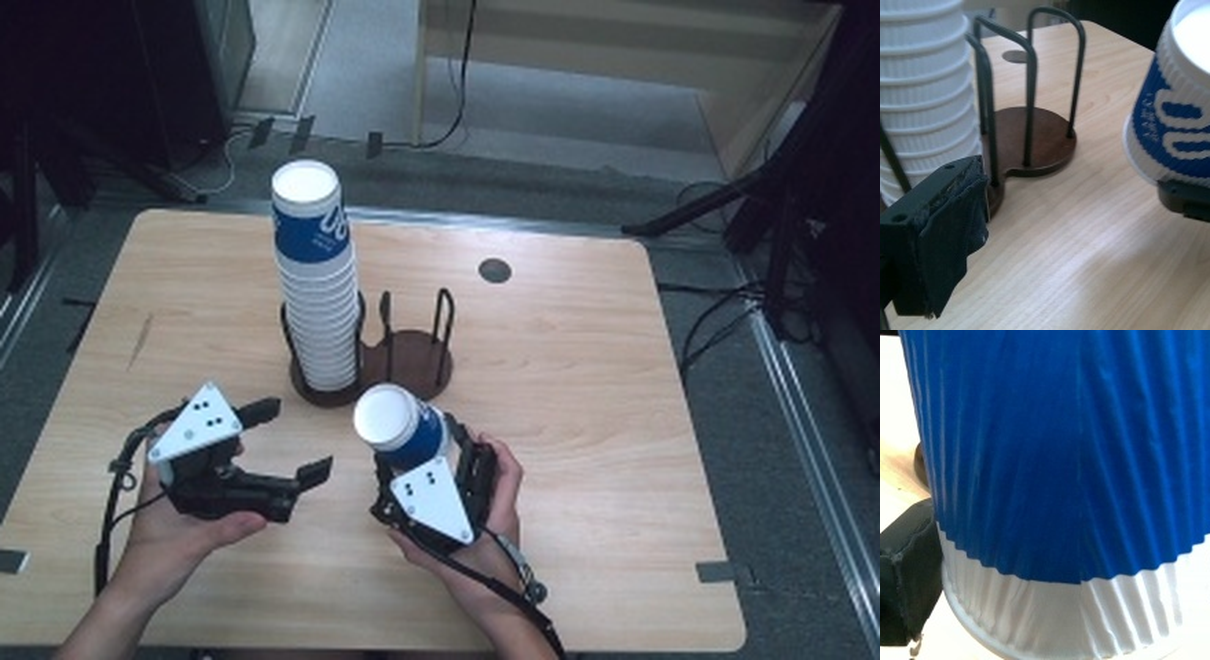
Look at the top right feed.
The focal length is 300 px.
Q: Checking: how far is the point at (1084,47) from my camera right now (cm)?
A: 26.3
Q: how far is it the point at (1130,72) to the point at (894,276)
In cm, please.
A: 48.5
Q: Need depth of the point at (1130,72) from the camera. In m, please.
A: 0.485
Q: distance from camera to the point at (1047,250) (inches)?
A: 9.4
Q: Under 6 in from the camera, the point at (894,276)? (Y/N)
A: Y.
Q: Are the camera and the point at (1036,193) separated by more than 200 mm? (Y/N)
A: Y.
